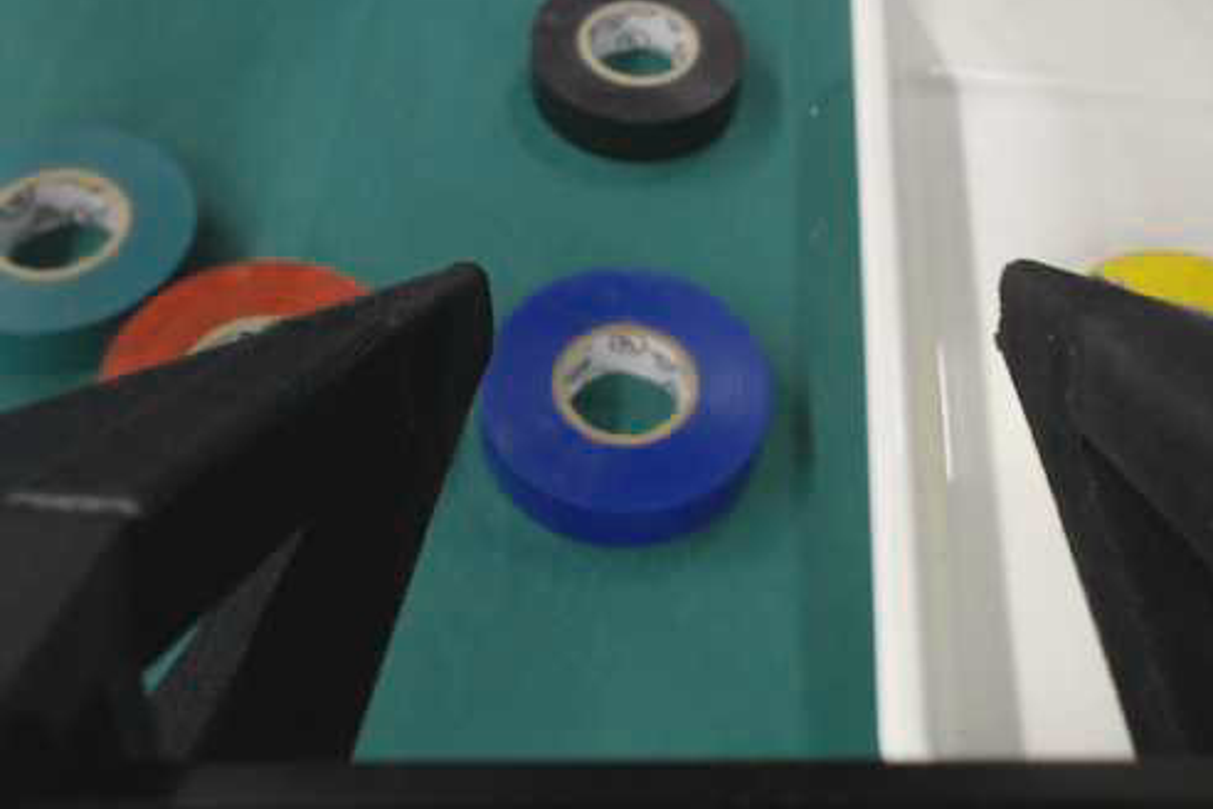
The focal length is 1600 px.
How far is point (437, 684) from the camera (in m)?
0.365
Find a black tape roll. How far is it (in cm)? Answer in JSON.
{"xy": [605, 107], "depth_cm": 46.3}
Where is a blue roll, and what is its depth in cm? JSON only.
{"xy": [617, 489], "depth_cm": 38.4}
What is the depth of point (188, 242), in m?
0.417
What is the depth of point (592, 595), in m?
0.384
